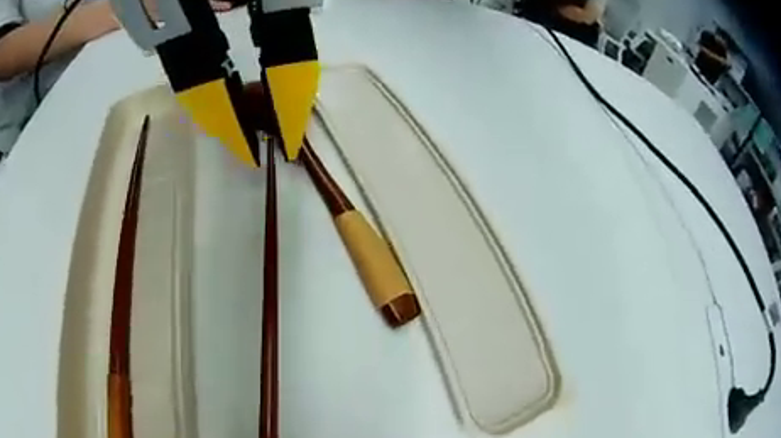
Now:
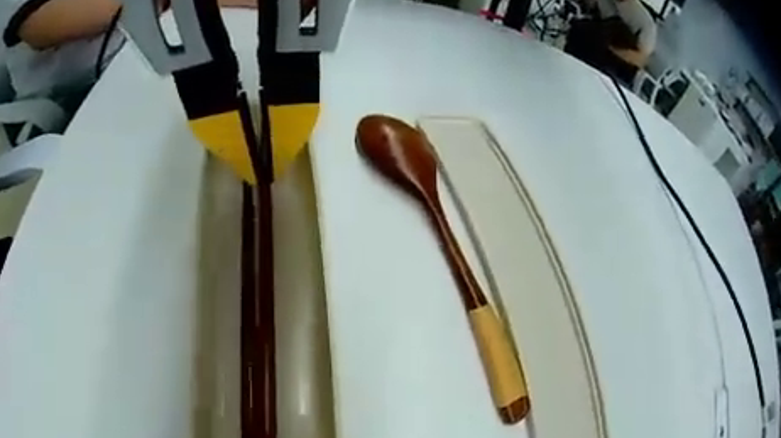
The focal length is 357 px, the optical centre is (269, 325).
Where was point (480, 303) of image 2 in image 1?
[347, 208]
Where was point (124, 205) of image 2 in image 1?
[51, 191]
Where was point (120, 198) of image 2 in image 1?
[49, 187]
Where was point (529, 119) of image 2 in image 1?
[430, 62]
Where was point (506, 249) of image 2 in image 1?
[385, 166]
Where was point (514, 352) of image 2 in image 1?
[396, 255]
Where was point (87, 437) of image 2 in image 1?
[10, 373]
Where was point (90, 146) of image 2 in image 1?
[33, 153]
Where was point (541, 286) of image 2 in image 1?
[431, 194]
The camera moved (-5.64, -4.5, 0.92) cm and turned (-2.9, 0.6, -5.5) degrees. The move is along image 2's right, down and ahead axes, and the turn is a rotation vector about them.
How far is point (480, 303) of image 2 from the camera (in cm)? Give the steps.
In image 1: (347, 208)
Lens distortion: too large to triangulate
Estimated depth ≈ 14.1 cm
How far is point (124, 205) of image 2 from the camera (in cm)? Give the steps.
In image 1: (51, 191)
Lens distortion: too large to triangulate
Estimated depth ≈ 17.5 cm
